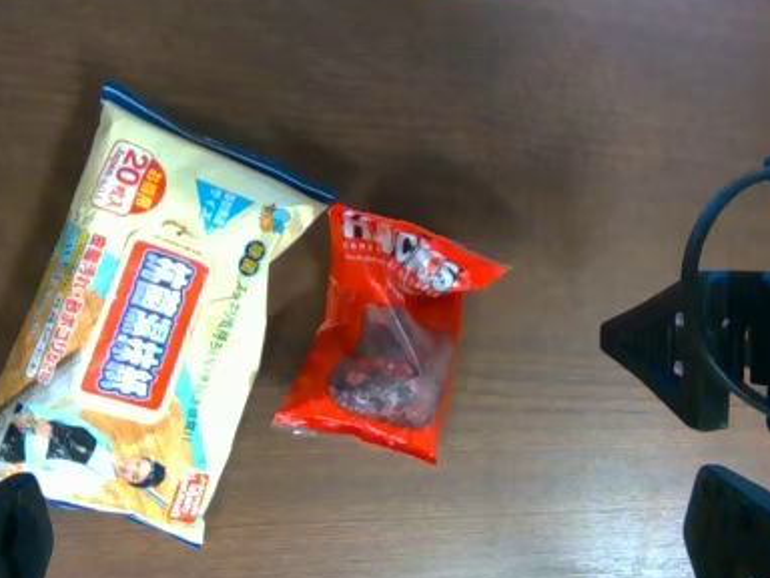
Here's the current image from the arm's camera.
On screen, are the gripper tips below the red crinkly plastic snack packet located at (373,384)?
Yes.
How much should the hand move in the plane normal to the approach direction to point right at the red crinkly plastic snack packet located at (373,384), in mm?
Right 1 millimetre and down 140 millimetres.
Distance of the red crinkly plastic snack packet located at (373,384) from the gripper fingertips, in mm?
267 millimetres.
